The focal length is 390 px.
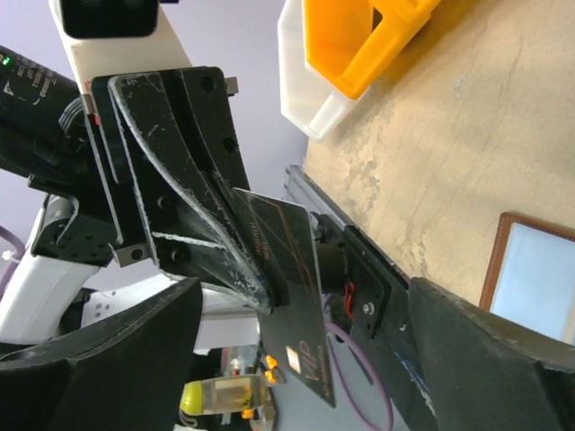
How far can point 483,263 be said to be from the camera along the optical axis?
0.282 metres

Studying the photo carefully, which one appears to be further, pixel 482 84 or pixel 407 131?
pixel 407 131

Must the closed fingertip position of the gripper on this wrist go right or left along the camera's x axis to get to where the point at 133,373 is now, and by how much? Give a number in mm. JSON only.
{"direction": "left", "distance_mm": 42}

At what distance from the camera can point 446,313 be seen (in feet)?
0.355

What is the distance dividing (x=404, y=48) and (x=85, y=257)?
1.147 ft

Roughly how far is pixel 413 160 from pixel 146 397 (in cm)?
32.9

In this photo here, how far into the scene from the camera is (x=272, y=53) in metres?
0.642

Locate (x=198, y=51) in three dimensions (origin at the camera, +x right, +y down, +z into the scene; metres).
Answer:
(-0.138, -0.253, 0.613)

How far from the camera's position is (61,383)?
0.216 feet

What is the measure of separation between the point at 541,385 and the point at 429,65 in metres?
0.341

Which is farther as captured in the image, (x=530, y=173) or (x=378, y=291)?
(x=378, y=291)

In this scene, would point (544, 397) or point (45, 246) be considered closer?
point (544, 397)

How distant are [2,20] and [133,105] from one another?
1.683ft

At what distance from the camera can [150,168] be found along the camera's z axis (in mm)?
194

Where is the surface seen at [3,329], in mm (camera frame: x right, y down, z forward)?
(-277, 111, 392)

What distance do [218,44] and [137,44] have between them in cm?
46.0

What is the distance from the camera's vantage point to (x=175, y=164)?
17.8 cm

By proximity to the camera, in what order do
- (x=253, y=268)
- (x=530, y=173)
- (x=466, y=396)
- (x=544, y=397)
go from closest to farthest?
(x=544, y=397)
(x=466, y=396)
(x=253, y=268)
(x=530, y=173)

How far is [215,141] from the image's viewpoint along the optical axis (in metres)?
0.190

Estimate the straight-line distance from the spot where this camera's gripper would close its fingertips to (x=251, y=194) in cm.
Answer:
4.5

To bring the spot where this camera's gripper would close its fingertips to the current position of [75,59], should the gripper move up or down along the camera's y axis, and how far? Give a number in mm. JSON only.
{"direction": "up", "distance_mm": 100}

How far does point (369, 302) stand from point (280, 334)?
272mm

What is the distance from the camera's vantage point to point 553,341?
0.081 metres

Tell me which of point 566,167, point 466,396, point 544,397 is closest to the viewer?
point 544,397

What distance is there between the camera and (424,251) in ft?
1.154

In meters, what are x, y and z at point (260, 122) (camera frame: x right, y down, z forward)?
(-0.047, -0.162, 0.688)

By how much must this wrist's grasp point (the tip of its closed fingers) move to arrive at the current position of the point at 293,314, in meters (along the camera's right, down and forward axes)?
(-0.004, 0.012, 0.012)
